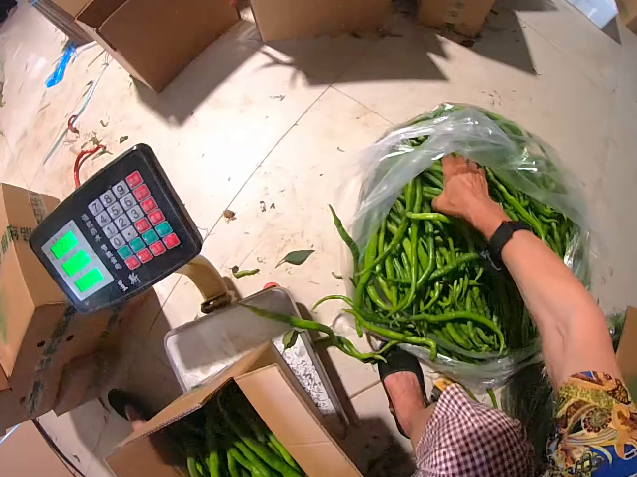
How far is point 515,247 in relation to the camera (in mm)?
301

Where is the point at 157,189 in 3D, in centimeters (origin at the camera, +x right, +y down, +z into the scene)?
(-17.8, -5.7, 29.9)

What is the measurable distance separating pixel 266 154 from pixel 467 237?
46.7 centimetres

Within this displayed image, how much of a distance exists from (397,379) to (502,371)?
0.739 feet

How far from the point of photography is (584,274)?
398 mm

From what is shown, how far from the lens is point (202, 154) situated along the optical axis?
2.238 ft

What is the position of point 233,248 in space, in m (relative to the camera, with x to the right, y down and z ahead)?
(-0.187, 0.020, 0.648)

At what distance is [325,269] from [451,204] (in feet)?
1.021

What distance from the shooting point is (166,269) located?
1.122 feet

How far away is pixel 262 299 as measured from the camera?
0.545 meters

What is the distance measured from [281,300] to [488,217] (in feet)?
1.240

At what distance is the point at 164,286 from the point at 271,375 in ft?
1.632

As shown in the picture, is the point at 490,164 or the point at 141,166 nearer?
the point at 141,166

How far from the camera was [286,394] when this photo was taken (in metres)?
0.274

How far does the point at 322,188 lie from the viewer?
659 millimetres

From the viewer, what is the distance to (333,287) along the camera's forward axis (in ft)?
2.046

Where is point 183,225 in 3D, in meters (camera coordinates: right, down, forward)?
(-0.156, -0.017, 0.325)

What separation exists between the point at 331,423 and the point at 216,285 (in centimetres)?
36.0

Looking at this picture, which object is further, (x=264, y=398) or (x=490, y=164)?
(x=490, y=164)

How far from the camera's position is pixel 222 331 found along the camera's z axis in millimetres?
538
